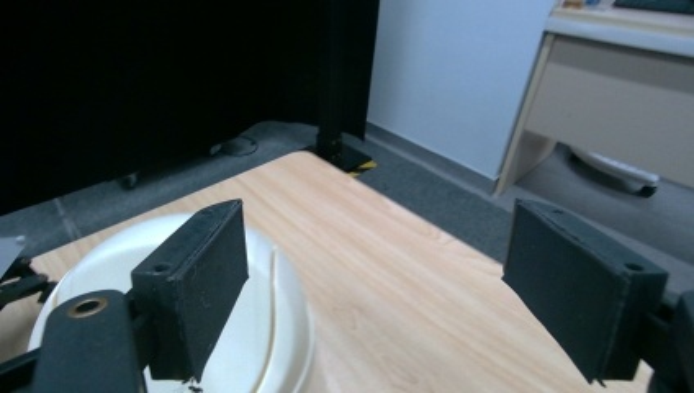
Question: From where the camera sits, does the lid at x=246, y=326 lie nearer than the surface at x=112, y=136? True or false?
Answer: true

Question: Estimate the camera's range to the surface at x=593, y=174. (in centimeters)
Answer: The depth is 169.1 centimeters.

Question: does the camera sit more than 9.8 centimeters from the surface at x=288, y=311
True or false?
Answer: true

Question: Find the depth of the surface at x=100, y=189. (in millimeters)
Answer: I'd estimate 1456 millimeters.

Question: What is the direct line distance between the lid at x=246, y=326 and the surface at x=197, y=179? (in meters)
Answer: That's roughly 1.502 meters.

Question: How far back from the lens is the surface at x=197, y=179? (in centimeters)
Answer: Looks like 153.3 centimeters.

